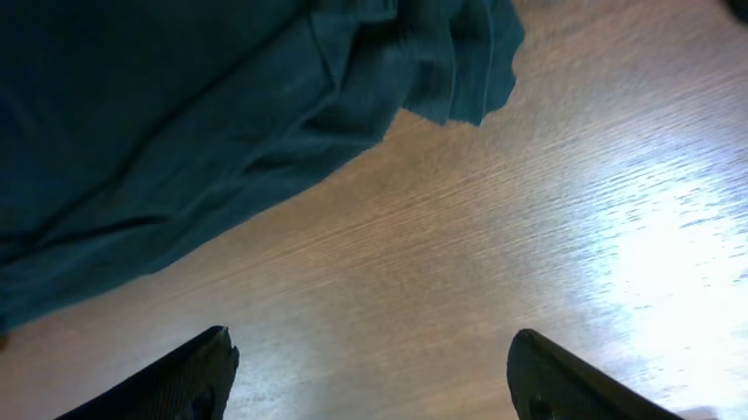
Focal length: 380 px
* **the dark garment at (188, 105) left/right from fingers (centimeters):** 11.8 to the left
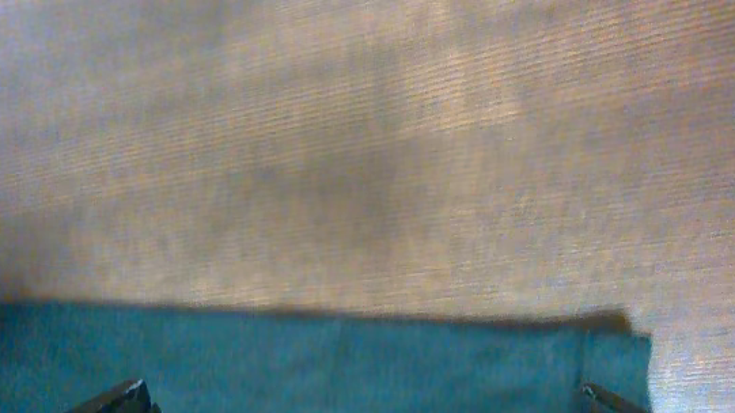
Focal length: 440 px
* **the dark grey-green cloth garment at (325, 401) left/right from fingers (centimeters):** 1.5 to the left
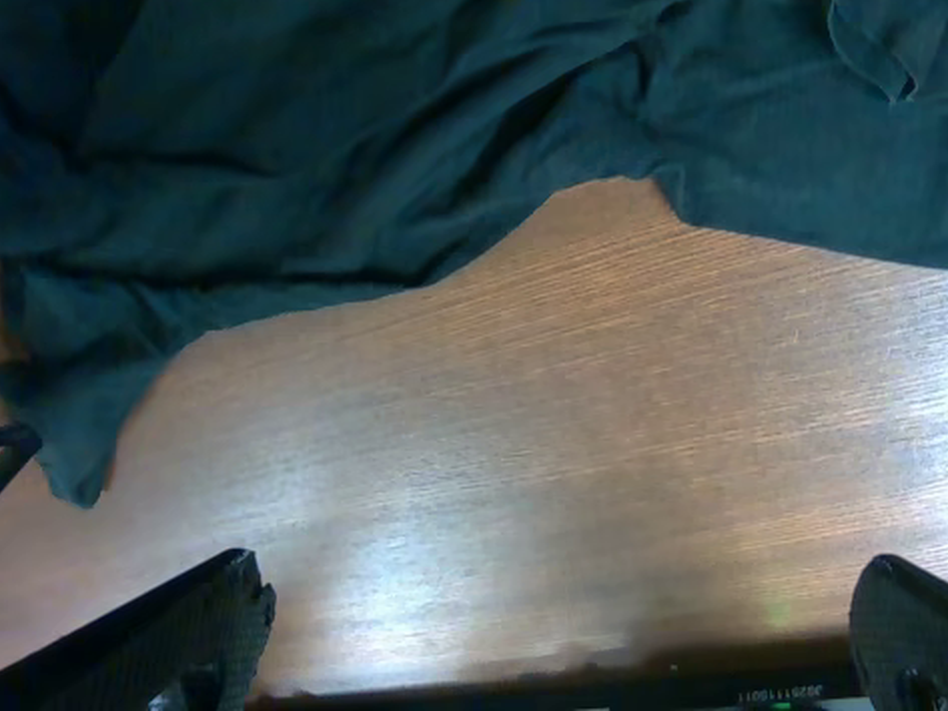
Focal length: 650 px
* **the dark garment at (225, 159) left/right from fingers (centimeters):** 16.8 to the left
